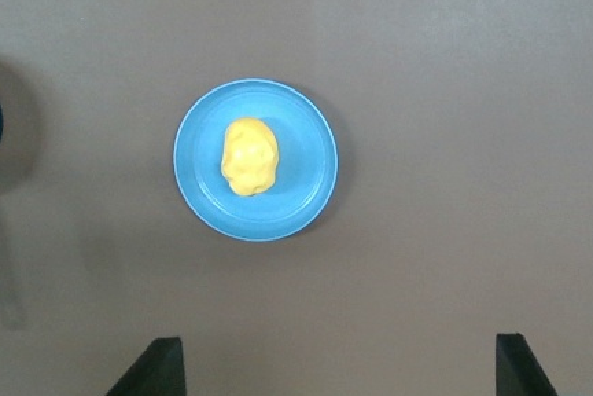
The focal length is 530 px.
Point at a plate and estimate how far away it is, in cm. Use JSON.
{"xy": [276, 213], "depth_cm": 66.5}
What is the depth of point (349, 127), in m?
0.664
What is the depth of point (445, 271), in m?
0.690
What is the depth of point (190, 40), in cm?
64.9
